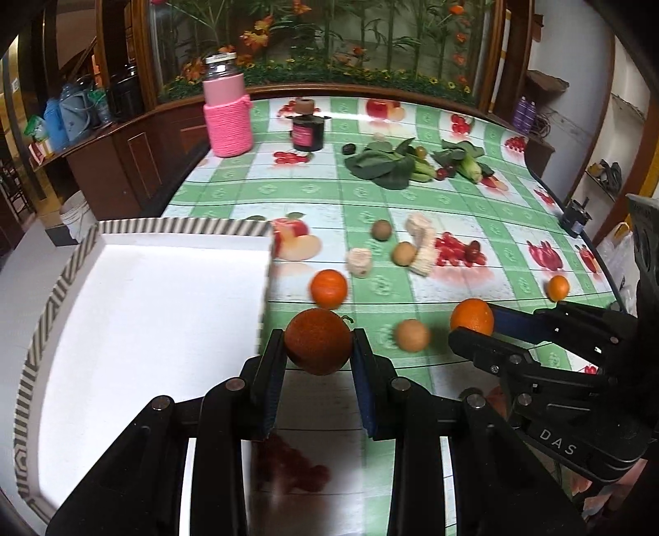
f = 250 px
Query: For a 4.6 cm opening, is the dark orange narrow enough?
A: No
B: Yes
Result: B
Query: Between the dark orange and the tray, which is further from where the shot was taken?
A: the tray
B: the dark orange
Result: A
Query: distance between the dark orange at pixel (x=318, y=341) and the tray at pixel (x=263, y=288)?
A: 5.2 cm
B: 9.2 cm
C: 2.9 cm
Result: B
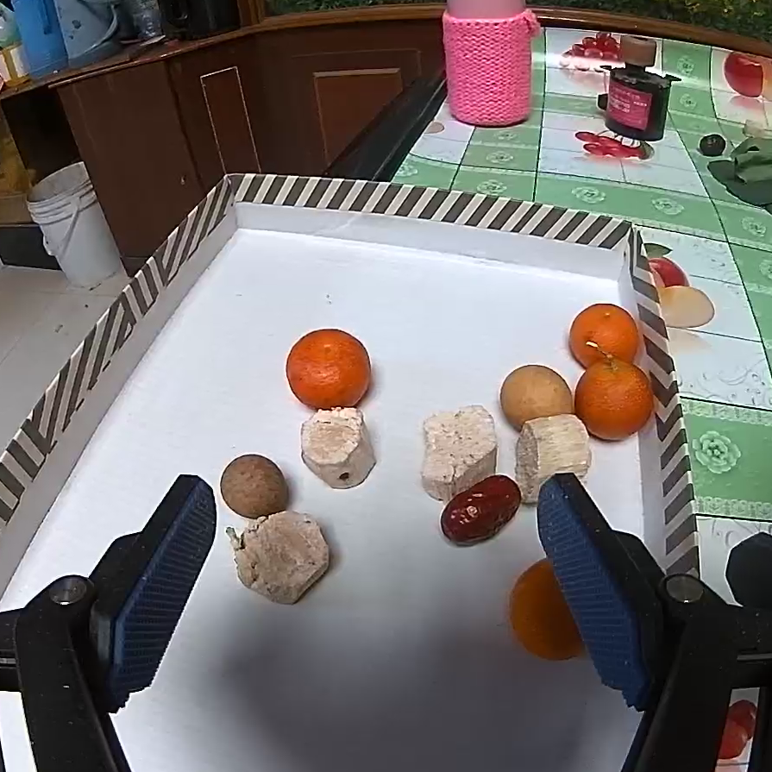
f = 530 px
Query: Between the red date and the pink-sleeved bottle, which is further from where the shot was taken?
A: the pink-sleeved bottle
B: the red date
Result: A
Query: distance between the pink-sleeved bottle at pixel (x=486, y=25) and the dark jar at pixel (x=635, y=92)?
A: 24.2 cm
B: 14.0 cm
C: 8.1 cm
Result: B
